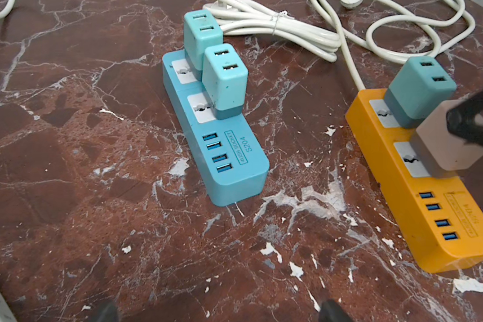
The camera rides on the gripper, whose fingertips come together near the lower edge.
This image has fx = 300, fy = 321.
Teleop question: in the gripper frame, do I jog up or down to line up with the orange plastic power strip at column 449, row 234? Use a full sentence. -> In the gripper frame, the vertical direction toward the orange plastic power strip at column 449, row 234 is down.
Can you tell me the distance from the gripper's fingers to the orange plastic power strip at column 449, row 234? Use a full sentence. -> Measured from the fingertips, the orange plastic power strip at column 449, row 234 is 212 mm away.
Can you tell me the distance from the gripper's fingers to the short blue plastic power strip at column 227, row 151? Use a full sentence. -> Measured from the fingertips, the short blue plastic power strip at column 227, row 151 is 160 mm away.
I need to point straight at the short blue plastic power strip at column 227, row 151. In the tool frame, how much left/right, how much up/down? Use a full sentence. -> To center the short blue plastic power strip at column 227, row 151 on the tool axis, the gripper moves 7 mm to the right and 29 mm down.
